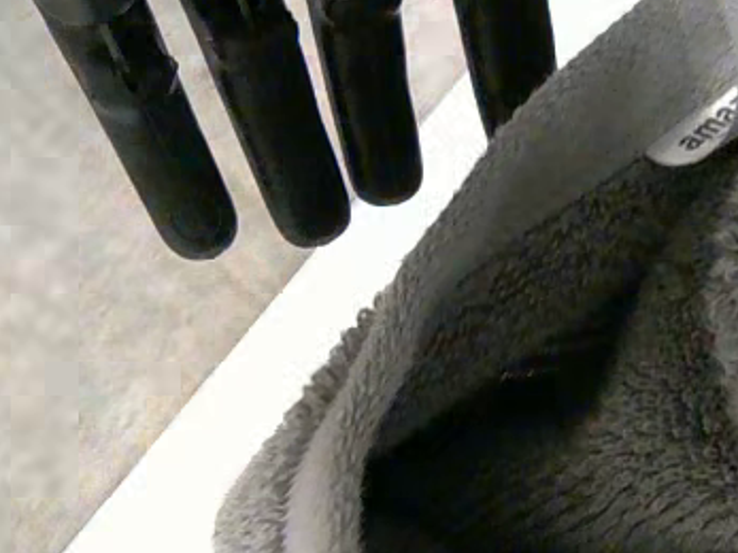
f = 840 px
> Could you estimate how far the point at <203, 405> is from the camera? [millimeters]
Somewhere near 619 mm.
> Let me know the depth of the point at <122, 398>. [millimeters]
It's roughly 622 mm from the lens.
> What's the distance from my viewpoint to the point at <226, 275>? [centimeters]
It's about 67 cm away.
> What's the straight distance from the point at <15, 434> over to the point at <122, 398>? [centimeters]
Estimated: 7 cm.
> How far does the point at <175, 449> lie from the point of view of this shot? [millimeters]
That's 592 mm.
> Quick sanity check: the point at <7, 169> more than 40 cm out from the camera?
yes
